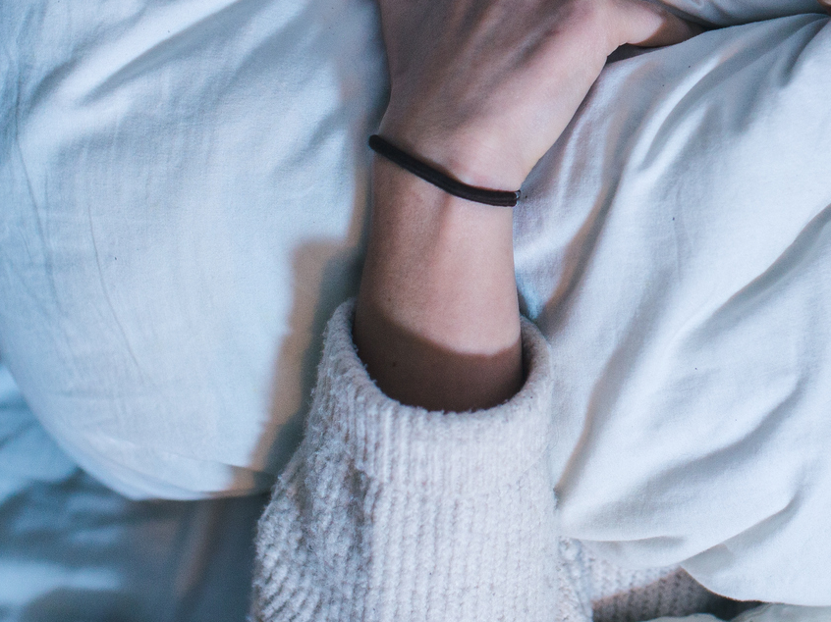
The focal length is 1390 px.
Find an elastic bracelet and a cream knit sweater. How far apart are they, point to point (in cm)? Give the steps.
Elastic bracelet: at (441, 175), depth ≈ 54.5 cm
Cream knit sweater: at (521, 603), depth ≈ 57.7 cm
Gap in the image plane ≈ 18.0 cm
Depth gap = 57.7 − 54.5 = 3.2 cm
Straight-line distance = √(gap in the image plane² + depth gap²) = √(18.0² + 3.2²) = 18.3 cm
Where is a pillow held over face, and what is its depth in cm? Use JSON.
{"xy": [677, 173], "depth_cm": 55.3}
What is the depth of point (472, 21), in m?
0.571
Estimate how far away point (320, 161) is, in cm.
58.5
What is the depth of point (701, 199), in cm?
54.7
